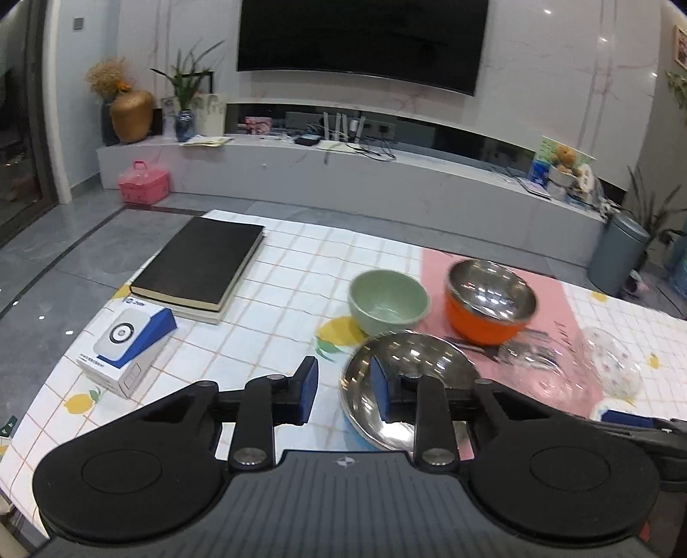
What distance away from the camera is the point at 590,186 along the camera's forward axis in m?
1.326

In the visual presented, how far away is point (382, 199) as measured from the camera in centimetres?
148.1

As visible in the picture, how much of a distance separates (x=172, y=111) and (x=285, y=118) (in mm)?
720

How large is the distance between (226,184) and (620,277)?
84.42 inches

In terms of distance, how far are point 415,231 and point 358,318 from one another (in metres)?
1.228

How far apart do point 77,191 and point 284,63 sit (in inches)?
65.23

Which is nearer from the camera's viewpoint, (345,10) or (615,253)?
(345,10)

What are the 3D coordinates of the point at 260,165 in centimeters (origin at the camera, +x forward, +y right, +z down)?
(147.6, -41.8, -60.0)

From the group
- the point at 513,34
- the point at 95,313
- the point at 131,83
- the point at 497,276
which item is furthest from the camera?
the point at 131,83

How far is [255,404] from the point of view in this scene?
0.082m

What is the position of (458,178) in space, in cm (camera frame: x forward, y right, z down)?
(135.5, 52.6, -49.8)

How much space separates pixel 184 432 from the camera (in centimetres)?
6.3

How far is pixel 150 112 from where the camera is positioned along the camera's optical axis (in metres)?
1.525

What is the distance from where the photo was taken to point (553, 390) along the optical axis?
0.328 m

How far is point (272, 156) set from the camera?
1.438 meters

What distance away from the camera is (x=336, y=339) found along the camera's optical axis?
14.63 inches

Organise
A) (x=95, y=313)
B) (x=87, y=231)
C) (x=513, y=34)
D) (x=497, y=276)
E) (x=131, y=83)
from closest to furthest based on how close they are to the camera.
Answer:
(x=497, y=276) < (x=95, y=313) < (x=513, y=34) < (x=87, y=231) < (x=131, y=83)

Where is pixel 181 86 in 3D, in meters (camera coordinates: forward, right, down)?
(1.354, -0.902, -1.106)

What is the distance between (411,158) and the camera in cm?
145.4

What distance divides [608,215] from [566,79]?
76.2 cm

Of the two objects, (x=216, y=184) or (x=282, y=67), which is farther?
(x=216, y=184)

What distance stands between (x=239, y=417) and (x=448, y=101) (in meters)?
1.694

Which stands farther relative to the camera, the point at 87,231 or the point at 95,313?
the point at 87,231
